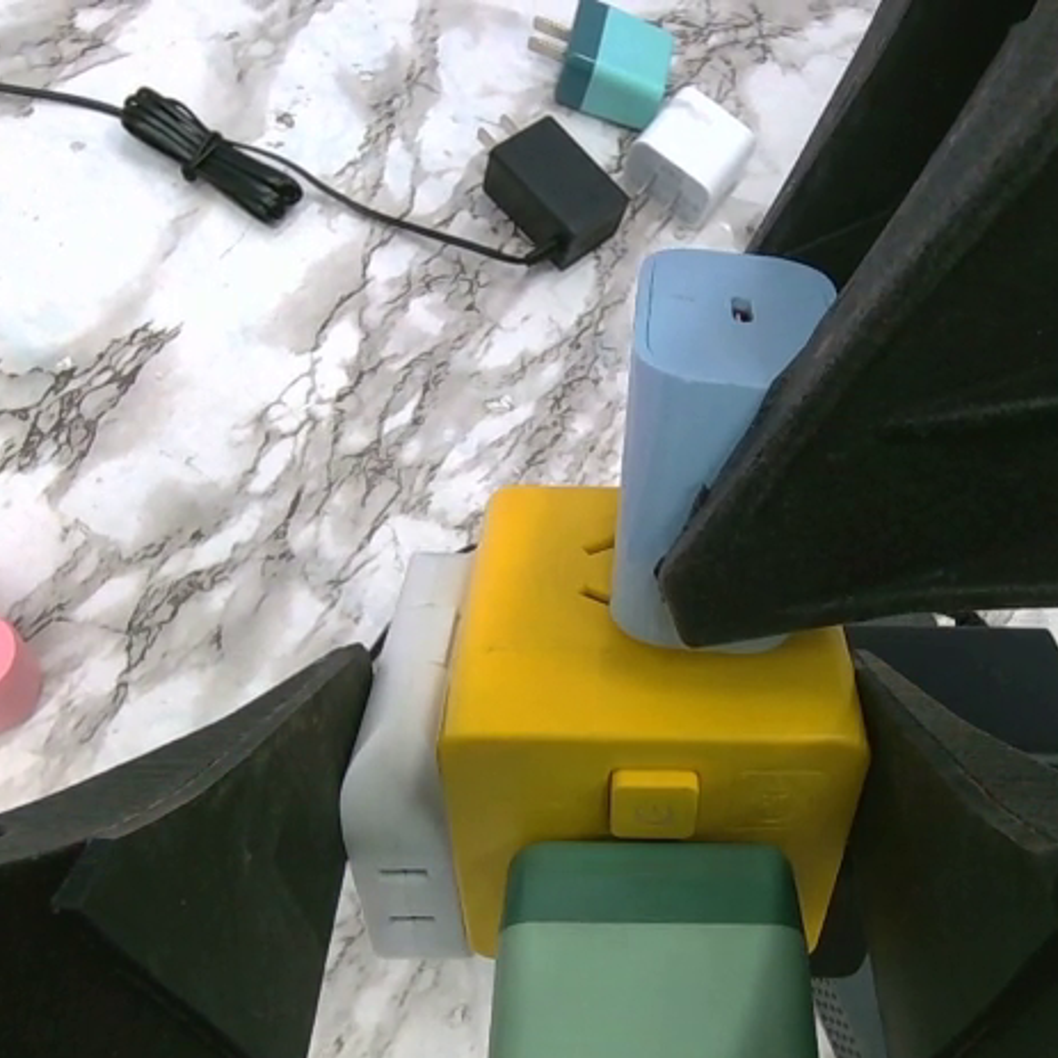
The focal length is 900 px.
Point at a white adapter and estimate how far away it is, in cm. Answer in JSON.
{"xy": [688, 158], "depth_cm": 37.4}
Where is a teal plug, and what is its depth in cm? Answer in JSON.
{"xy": [613, 55], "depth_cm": 37.8}
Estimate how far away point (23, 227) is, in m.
0.311
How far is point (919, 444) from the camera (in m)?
0.094
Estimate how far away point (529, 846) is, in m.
0.124
